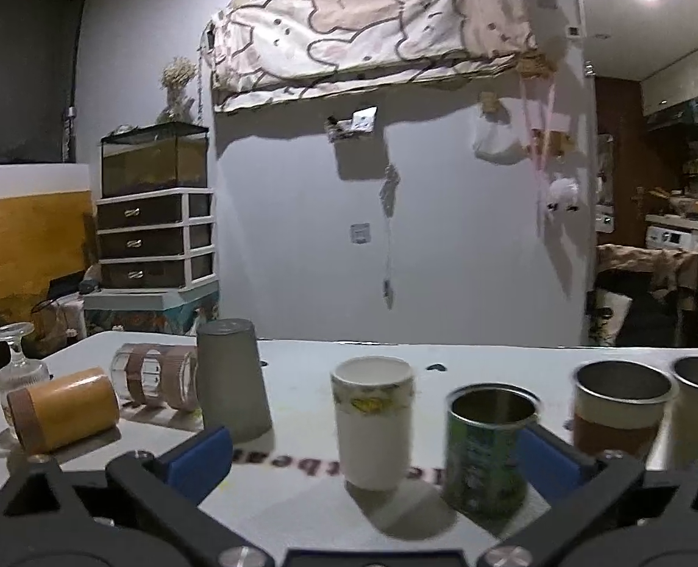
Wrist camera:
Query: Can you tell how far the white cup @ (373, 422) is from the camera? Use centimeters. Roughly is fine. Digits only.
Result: 32
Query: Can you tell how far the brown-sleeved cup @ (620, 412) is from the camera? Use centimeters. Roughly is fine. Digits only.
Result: 25
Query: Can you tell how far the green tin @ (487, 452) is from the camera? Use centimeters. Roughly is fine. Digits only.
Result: 28
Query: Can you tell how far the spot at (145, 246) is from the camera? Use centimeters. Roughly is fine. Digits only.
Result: 121
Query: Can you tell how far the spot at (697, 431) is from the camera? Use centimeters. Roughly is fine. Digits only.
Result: 25
